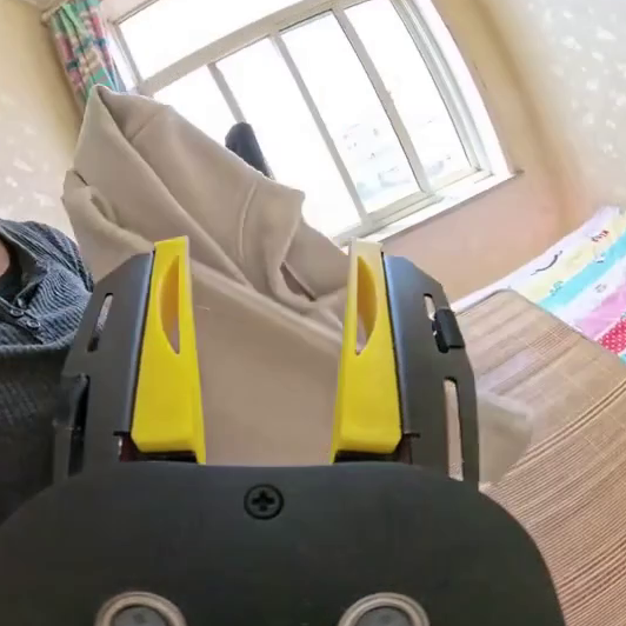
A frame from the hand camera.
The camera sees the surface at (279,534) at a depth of 5cm.
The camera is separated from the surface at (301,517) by 5cm.
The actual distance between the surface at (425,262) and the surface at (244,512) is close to 214cm.
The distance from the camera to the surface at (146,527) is 4cm.
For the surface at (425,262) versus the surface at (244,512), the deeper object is the surface at (425,262).
